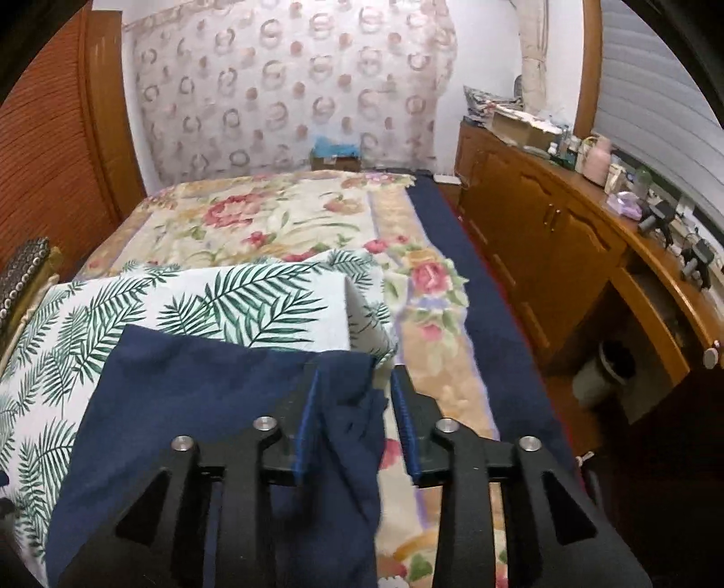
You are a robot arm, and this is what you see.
i need the depth for pixel (337, 471)
Tell me briefly.
Roughly 4.6 inches from the viewpoint.
Between the point at (190, 394) and pixel (531, 293), how far is it? Tell me briefly.
~53.1 inches
Pixel (540, 313) further away than pixel (242, 137)? (Y/N)
N.
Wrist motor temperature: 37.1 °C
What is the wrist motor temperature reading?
37.1 °C
Could you estimate how far the point at (190, 394) is from the camera? Tell me briefly.
7.2 inches or so.
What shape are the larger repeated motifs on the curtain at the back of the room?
They are ring-shaped.
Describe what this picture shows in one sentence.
A robot gripper with two dark jaws is held over a bed covered with floral, leaf-print and navy fabrics, with a long wooden cabinet along the right side of the room.
